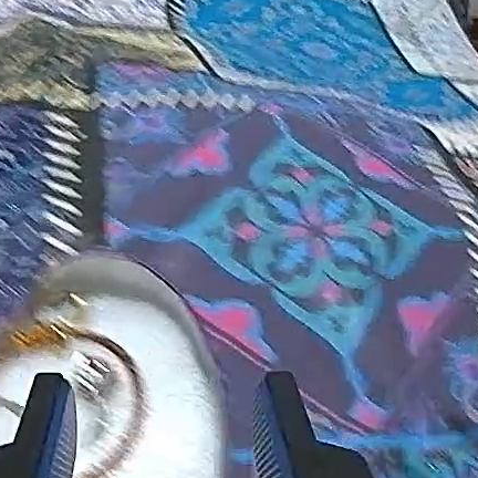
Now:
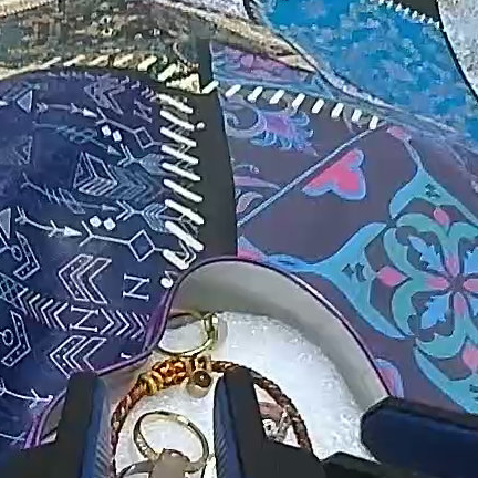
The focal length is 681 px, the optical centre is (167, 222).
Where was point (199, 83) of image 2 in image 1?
[84, 99]
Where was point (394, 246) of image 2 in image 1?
[253, 206]
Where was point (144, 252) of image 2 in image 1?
[31, 241]
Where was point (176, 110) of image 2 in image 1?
[61, 125]
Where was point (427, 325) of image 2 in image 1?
[286, 269]
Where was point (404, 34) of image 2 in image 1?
[330, 14]
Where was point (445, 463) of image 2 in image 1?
moved
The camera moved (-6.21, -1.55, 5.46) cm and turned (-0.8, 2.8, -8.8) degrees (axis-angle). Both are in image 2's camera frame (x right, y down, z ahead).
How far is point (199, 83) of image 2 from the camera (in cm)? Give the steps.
Same point in image 1: (84, 99)
Lens distortion: small
Corrected for the turn = (84, 99) rotated by (0.8, -2.8, 8.8) degrees = (71, 74)
Disparity in x = 71 - 199 = -128 px
Pixels from centre = 71 - 167 = -96 px
Depth = (focal length * move right - pixels from centre * move ahead) / disparity = (681 * (-6.21) - (-96) * 5.46) / (-128) = (-4229.01 - (-524.16)) / (-128) = -3704.85 / (-128) = 28.9 cm
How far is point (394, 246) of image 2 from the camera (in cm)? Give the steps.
Same point in image 1: (253, 206)
Lens distortion: too large to triangulate
Estimated depth: about 25.2 cm
